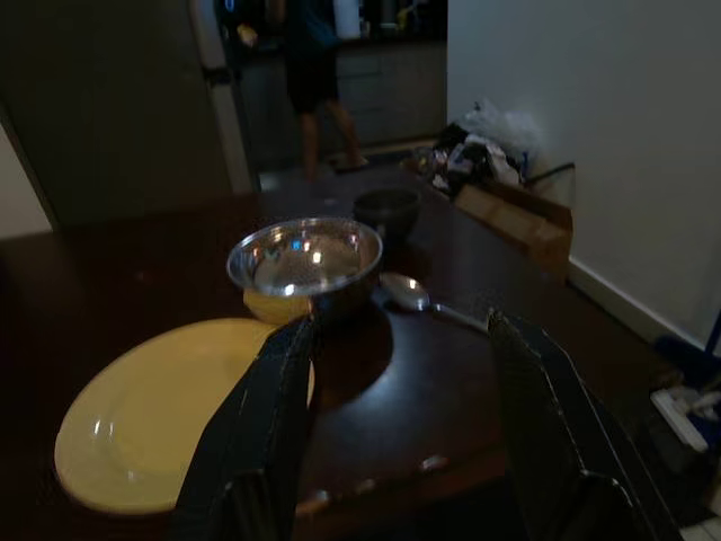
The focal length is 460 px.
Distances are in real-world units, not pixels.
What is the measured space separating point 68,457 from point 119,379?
8.5cm

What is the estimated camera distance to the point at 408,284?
19.84 inches

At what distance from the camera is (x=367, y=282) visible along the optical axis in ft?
1.47

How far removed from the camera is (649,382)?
37.7cm

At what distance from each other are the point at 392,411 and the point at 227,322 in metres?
0.20

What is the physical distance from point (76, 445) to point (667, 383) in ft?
1.58

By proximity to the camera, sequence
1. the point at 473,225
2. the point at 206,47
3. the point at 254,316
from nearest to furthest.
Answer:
the point at 254,316 < the point at 473,225 < the point at 206,47

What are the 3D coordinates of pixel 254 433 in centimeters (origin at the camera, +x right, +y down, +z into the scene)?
(-1.7, 2.6, 7.2)

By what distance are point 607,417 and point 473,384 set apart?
0.33 metres

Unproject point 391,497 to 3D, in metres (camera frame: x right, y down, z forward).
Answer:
(0.020, 0.165, 0.327)

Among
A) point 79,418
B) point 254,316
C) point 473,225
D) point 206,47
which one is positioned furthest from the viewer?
point 206,47

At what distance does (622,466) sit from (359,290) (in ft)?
1.24

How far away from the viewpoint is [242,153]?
3.978ft

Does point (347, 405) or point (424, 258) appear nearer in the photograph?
point (347, 405)

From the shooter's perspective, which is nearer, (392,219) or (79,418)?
(79,418)

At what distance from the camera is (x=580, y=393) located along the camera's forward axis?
0.252 ft

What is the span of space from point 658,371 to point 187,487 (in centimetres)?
42.8

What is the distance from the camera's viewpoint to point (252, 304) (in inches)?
17.25

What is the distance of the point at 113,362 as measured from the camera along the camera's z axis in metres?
0.43

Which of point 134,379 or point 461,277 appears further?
point 461,277

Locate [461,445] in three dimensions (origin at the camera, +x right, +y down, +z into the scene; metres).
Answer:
(0.072, 0.131, 0.337)

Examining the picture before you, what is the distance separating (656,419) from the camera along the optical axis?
3.448 ft

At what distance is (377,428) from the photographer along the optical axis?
0.36 m
